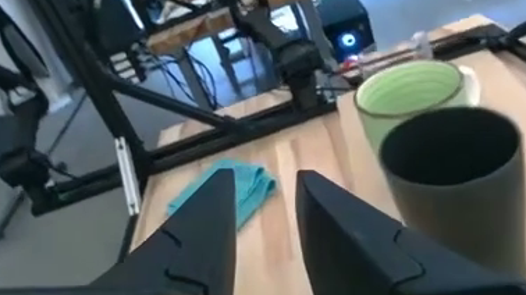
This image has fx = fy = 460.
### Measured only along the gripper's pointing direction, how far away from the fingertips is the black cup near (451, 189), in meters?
0.106 m

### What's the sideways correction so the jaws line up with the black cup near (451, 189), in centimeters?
right: 10.0 cm

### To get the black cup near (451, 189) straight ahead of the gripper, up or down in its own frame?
down

